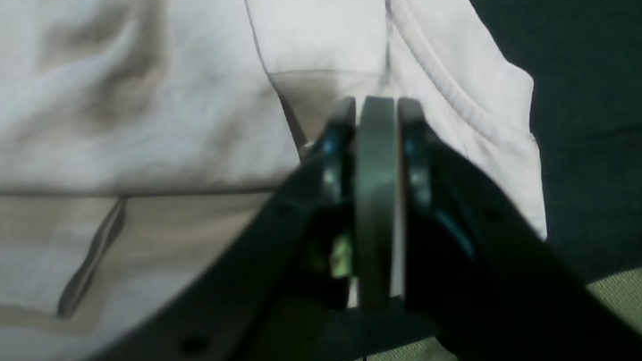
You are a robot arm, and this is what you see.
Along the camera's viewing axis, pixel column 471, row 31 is 178 millimeters out.
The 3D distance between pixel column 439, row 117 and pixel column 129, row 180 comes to 119 millimeters.
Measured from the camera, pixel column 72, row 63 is 195 millimeters away.
